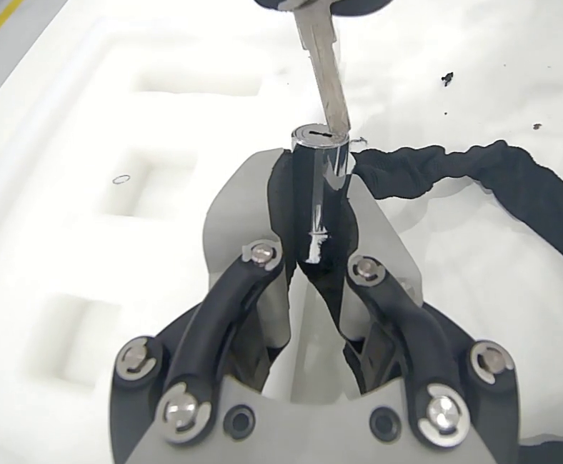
<question>How much distance lies between the spot at x=383, y=194 and the spot at x=174, y=223, point to point?
(A) 42 millimeters
(B) 204 millimeters
(C) 121 millimeters
(D) 72 millimeters</question>
<answer>(C)</answer>
<question>How much distance lies between the spot at x=405, y=99 and the spot at x=383, y=46, point to point?
(A) 203 millimeters
(B) 37 millimeters
(C) 65 millimeters
(D) 115 millimeters</question>
<answer>(C)</answer>
<question>How much distance lies between the spot at x=70, y=171 and the spot at x=145, y=224, point to point?
(A) 40 millimeters
(B) 74 millimeters</question>
<answer>(B)</answer>
<question>Quick sanity check: the spot at x=383, y=46 more than 420 millimeters out from the camera?
(A) No
(B) Yes</question>
<answer>(A)</answer>
